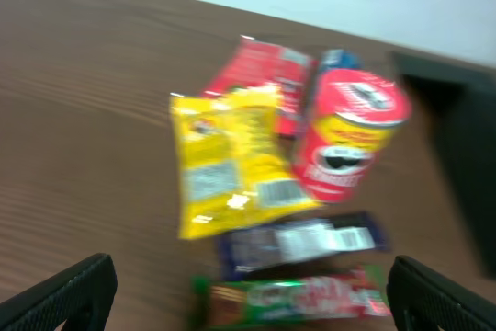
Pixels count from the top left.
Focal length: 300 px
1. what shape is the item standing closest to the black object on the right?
it's a cylinder, like a small can.
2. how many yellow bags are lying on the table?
just one
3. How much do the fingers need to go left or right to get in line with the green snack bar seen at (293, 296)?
Right by 0.03m
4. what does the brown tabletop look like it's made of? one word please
wood
